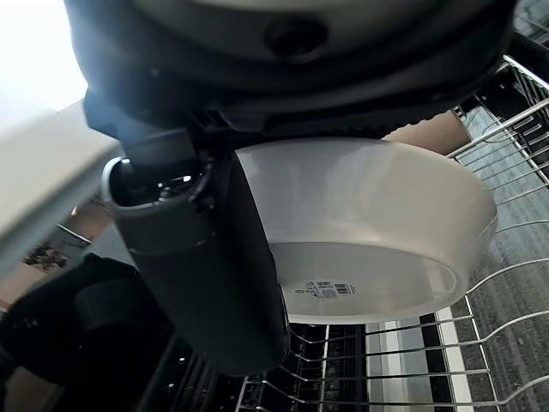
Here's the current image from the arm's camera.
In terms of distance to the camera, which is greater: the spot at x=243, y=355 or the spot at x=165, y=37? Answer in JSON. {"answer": "spot at x=243, y=355"}
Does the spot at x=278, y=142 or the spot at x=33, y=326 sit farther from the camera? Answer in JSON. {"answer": "spot at x=33, y=326"}
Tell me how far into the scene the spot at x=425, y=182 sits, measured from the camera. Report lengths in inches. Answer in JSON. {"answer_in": 3.5}
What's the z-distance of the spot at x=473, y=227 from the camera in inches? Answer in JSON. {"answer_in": 4.1}
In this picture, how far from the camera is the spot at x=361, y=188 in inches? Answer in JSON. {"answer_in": 3.4}
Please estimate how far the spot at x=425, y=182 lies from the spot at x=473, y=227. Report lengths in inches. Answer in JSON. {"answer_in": 1.4}
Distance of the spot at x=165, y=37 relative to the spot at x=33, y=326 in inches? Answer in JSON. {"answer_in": 7.1}
